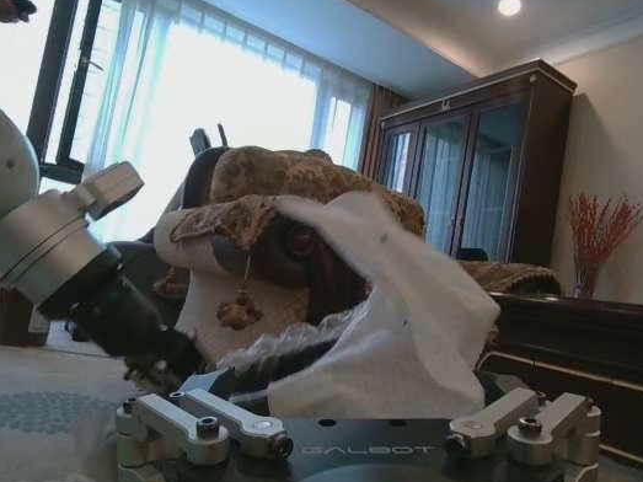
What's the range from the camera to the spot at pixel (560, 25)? 3.39 m
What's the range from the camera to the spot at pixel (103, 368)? 1.93 m
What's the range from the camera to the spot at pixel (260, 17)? 3.70 m
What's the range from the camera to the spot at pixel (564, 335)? 0.71 m
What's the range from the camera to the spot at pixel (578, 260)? 2.79 m
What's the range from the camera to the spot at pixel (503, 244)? 3.00 m
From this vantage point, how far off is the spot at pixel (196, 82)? 3.71 m
